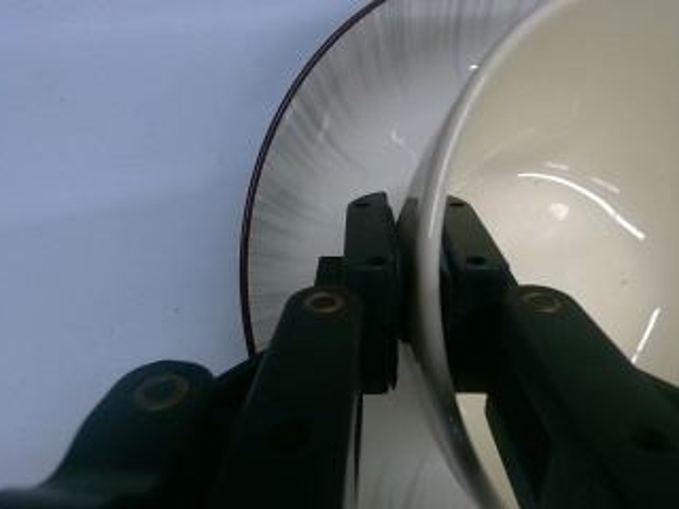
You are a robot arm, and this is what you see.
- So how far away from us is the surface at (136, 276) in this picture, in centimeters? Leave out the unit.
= 12.9
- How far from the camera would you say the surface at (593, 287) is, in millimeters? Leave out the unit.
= 139
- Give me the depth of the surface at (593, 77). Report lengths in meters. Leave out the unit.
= 0.102
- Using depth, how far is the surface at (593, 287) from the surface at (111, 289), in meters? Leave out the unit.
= 0.141
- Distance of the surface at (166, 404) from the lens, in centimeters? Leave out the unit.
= 5.8
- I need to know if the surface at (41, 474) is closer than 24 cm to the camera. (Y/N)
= Y
